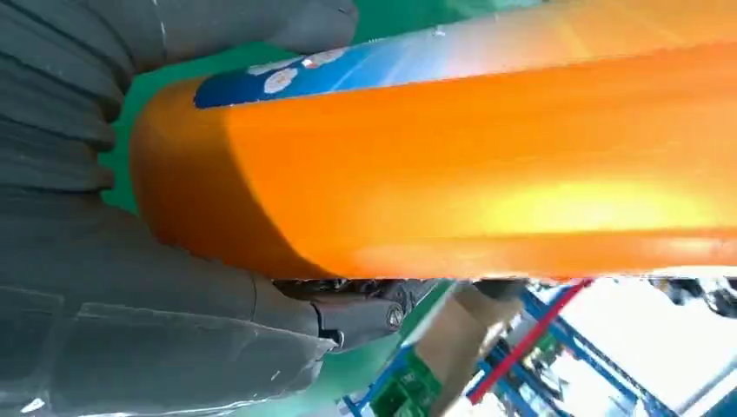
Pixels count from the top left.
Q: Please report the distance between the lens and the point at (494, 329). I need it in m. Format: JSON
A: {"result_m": 0.813}
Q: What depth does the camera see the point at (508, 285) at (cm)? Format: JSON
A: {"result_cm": 71.6}
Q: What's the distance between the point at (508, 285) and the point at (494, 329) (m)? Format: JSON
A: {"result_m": 0.151}
